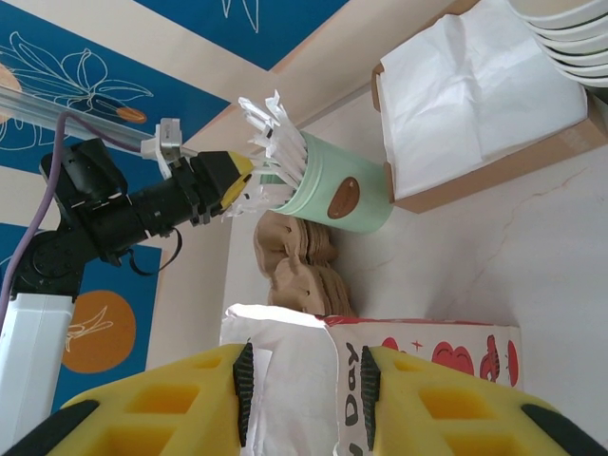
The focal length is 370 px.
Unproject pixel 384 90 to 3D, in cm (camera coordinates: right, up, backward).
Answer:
(11.0, 18.5, -50.0)

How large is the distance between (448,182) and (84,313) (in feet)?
2.354

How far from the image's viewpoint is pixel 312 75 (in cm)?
61.9

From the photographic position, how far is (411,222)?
48.4 cm

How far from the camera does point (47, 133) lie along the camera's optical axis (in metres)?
0.750

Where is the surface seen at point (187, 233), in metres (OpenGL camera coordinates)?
(-0.280, -0.013, -0.912)

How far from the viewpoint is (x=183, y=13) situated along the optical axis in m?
0.504

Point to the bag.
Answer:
[427, 352]

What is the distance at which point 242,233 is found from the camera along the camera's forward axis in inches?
33.01

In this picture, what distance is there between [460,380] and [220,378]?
0.151 feet

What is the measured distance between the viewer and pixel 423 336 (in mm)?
250

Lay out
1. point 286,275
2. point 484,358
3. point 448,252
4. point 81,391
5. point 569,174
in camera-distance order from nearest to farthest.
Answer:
point 484,358, point 569,174, point 448,252, point 286,275, point 81,391

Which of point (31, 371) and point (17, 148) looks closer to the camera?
point (31, 371)

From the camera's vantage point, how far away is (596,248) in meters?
0.324

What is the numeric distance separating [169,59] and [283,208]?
13.65 inches

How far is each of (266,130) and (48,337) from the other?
30.4cm

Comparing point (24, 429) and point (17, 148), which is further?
point (17, 148)

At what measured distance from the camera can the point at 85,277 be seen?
75.0cm
